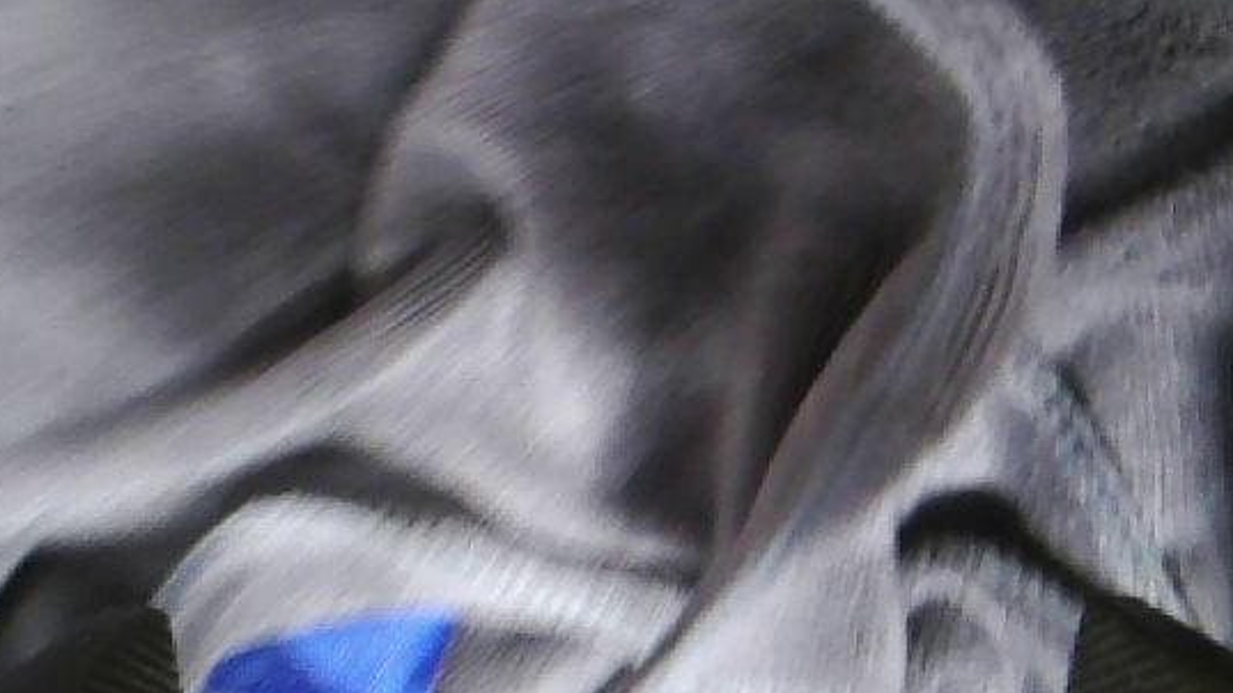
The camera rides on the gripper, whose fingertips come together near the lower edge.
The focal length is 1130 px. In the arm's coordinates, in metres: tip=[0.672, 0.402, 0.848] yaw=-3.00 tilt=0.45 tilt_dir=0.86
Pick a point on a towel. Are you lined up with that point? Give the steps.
Towel: at (650, 301)
Going straight down, the gripper lands at: (766, 357)
Gap right in the picture ≈ -0.018 m
Gap up in the picture ≈ 0.007 m
Picture right, in the arm's axes = (cos(yaw), sin(yaw)) = (cos(-3.00), sin(-3.00)) = (-0.990, -0.141)
Picture up, in the arm's axes = (-sin(yaw), cos(yaw)) = (0.141, -0.990)
Move = gap right · picture right + gap up · picture up = -0.018 · (-0.990, -0.141) + 0.007 · (0.141, -0.990) = (0.019, -0.004) m
New position = tip + move = (0.672, 0.402) + (0.019, -0.004) = (0.691, 0.398) m
Length of the move = √(0.019² + (-0.004)²) = 0.019 m
Lined up (within 0.02 m)? 0.019 < 0.02, so yes
